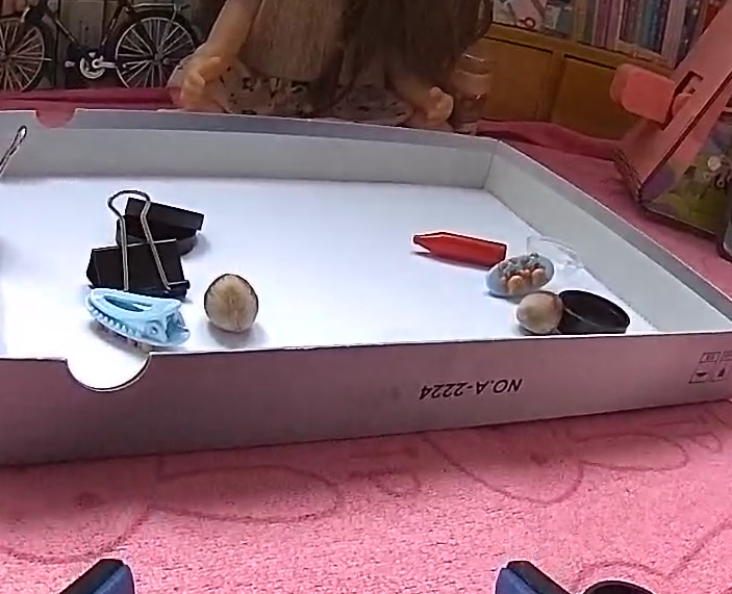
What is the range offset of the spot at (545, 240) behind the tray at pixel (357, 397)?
20.2 cm.

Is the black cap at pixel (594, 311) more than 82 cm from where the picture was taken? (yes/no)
No.

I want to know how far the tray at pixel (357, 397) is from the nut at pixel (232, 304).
6.3 cm.

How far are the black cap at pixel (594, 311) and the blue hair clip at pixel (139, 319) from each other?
19.4 cm.

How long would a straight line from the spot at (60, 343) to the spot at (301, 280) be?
10.9 cm.

